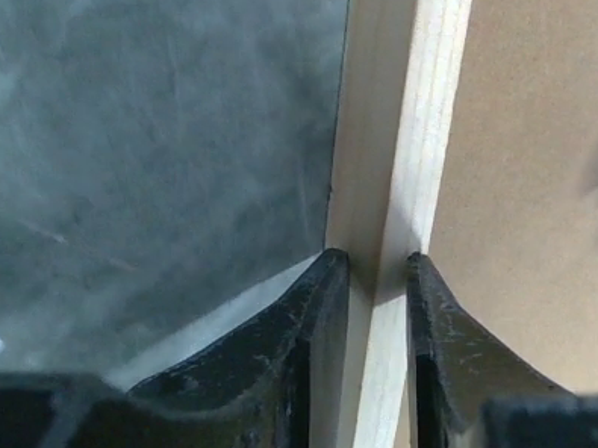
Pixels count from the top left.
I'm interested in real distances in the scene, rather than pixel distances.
Measured point to point, the spot at pixel (x=379, y=330) and the spot at pixel (x=404, y=50) are 0.067 m apart.
The direct distance between the spot at pixel (x=80, y=76) and the spot at pixel (x=11, y=165) works out to 0.018 m.
Of the spot at pixel (x=379, y=330) and the spot at pixel (x=8, y=212), the one in front from the camera's view is the spot at pixel (x=8, y=212).
